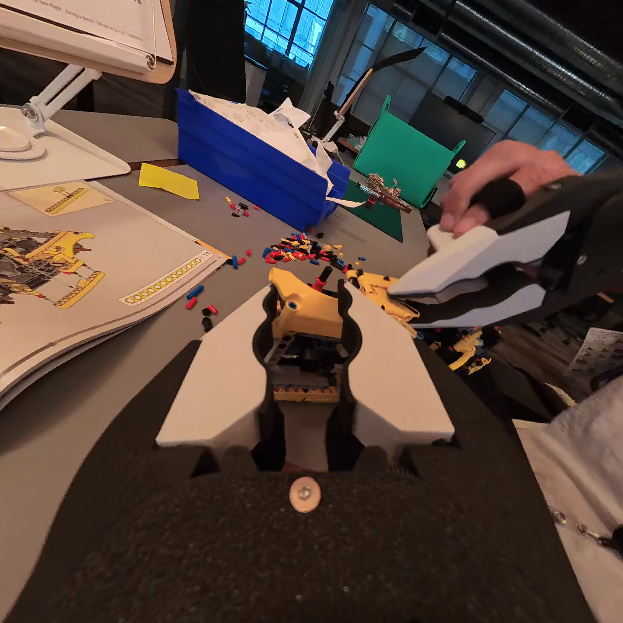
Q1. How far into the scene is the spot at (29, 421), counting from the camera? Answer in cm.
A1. 14.6 cm

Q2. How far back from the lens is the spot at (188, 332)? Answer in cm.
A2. 23.2 cm

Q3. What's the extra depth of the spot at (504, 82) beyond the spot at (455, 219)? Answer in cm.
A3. 462.7 cm

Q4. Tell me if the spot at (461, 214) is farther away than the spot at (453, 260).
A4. Yes

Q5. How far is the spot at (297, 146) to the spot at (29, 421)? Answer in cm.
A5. 51.4 cm

